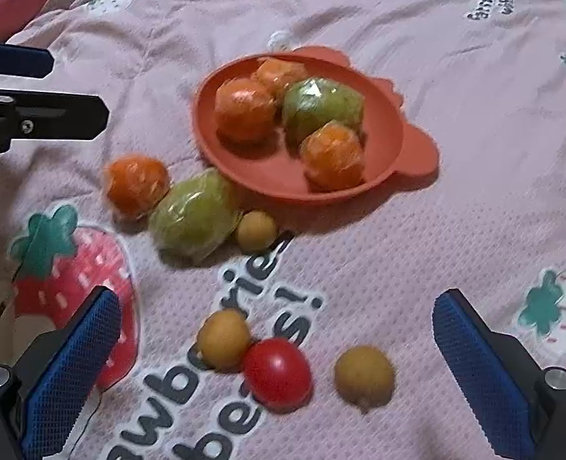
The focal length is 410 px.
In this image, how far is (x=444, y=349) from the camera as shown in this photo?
0.355ft

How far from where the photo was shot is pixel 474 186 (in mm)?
223

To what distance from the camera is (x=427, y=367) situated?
17.0 centimetres

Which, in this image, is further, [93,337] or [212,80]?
[212,80]

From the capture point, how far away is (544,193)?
0.709ft

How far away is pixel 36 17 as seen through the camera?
1.232 ft

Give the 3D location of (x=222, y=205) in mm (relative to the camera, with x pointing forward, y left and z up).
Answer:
(206, 31, 13)

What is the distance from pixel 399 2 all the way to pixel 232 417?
0.408 m

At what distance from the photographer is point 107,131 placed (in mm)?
257

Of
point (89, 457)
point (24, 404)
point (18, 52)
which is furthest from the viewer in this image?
point (18, 52)

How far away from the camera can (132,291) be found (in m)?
0.201

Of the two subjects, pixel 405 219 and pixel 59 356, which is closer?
pixel 59 356

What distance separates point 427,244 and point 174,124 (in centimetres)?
18.2

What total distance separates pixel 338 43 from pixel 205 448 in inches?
12.30

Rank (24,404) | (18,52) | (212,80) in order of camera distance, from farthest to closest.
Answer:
(212,80)
(18,52)
(24,404)

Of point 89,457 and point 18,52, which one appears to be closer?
point 89,457

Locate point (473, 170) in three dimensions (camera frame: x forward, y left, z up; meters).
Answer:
(0.231, -0.119, 0.035)

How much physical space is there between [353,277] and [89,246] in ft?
0.482

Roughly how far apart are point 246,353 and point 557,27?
0.499 meters

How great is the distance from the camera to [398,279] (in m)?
0.195

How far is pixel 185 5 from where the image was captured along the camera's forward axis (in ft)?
1.153

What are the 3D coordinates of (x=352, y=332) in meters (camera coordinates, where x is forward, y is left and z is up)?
(0.185, -0.032, -0.048)
